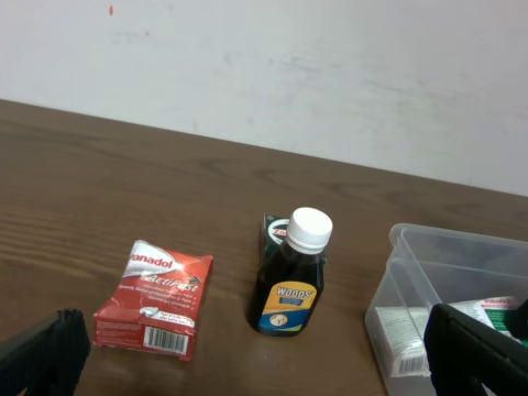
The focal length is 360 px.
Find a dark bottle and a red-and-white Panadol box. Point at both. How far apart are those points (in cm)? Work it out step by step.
Dark bottle: pixel (287, 292), depth: about 26.5 cm
Red-and-white Panadol box: pixel (146, 318), depth: about 24.6 cm
Offset across the image: about 10.0 cm
Depth offset = 26.5 - 24.6 = 1.9 cm
Total distance = sqrt(offset across the image^2 + depth offset^2) = sqrt(10.0^2 + 1.9^2) = 10.2 cm
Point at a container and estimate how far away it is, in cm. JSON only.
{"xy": [451, 267], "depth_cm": 31.3}
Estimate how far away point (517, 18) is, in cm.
49.7
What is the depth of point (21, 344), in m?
0.071
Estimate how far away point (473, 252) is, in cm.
30.7
